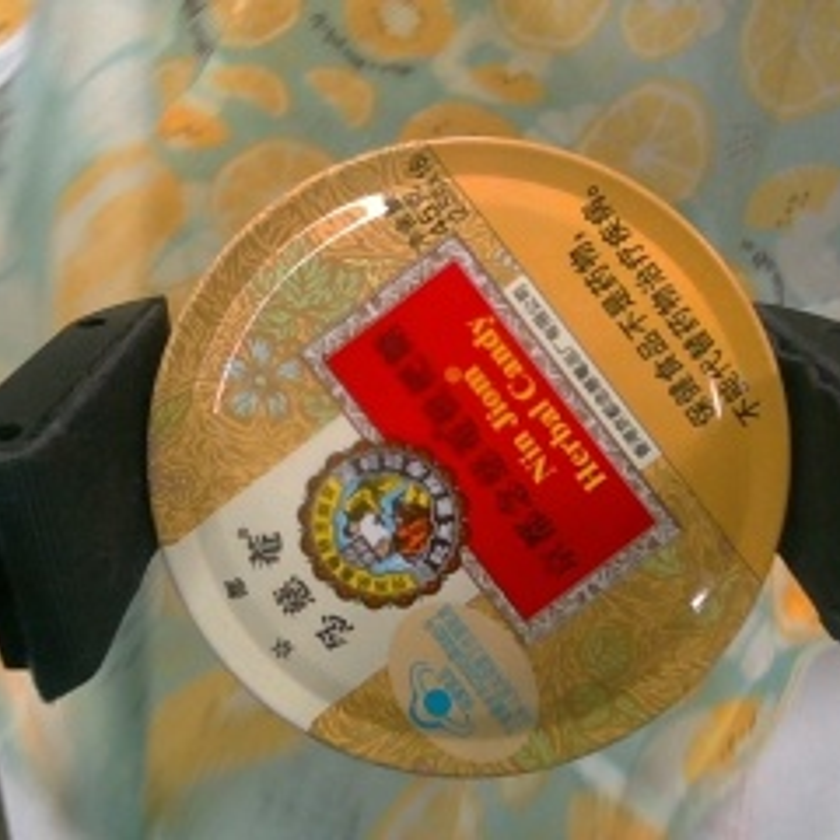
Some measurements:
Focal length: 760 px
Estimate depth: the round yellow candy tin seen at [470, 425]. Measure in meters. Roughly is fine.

Roughly 0.08 meters from the viewpoint.

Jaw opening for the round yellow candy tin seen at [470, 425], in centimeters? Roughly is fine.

Probably around 6 centimeters.

